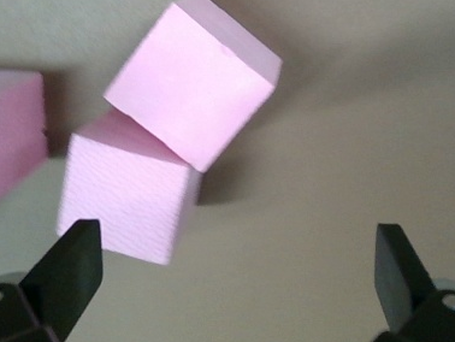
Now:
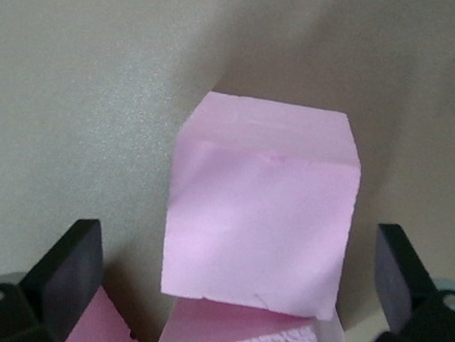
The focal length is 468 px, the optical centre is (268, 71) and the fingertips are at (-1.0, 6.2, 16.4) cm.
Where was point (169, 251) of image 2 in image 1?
[125, 72]
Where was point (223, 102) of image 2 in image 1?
[207, 4]
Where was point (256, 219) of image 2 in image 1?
[191, 83]
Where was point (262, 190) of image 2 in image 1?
[206, 67]
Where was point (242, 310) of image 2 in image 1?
[150, 136]
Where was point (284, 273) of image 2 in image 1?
[189, 128]
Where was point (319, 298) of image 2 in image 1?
[202, 154]
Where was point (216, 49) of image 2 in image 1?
out of view
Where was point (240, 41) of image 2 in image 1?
out of view
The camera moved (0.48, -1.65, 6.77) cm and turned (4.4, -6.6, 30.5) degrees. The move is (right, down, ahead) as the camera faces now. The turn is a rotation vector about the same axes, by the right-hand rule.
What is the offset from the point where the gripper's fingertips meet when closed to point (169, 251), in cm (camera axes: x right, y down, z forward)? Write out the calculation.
In image 1: (125, 72)
Lens distortion: small
Corrected for the turn = (125, 72) rotated by (-4.4, 6.6, -30.5) degrees = (208, 163)
Shift in y = 163 - 251 = -88 px
Pixels from centre = 163 - 71 = 92 px
Depth = (focal length * move down - pixels from centre * move ahead) / shift = (468 * (-1.65) - 92 * 6.77) / (-88) = (-772.2 - 622.84) / (-88) = -1395.04 / (-88) = 15.9 cm
Right of the camera = (x - centre x) * depth / focal length = (169 - 268) * 15.9 / 468 = -3.4 cm
Down from the camera = (y - centre y) * depth / focal length = (251 - 71) * 15.9 / 468 = 6.1 cm
Offset = (right, down, depth) - fingertips = (-3.4, 6.1, 15.9) - (-1.0, 6.2, 16.4) = (-2.4, -0.1, -0.5) cm
Between the fingers? maybe
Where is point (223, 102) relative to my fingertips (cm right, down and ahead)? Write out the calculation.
In image 1: (207, 4)
Lens distortion: small
Corrected for the turn = (207, 4) rotated by (-4.4, 6.6, -30.5) degrees = (243, 65)
Shift in y = 65 - 102 = -37 px
Pixels from centre = 65 - 71 = -6 px
Depth = (focal length * move down - pixels from centre * move ahead) / shift = (468 * (-1.65) - (-6) * 6.77) / (-37) = (-772.2 - (-40.62)) / (-37) = -731.58 / (-37) = 19.8 cm
Right of the camera = (x - centre x) * depth / focal length = (223 - 268) * 19.8 / 468 = -1.9 cm
Down from the camera = (y - centre y) * depth / focal length = (102 - 71) * 19.8 / 468 = 1.3 cm
Offset = (right, down, depth) - fingertips = (-1.9, 1.3, 19.8) - (-1.0, 6.2, 16.4) = (-0.9, -4.9, 3.4) cm
Between the fingers? no
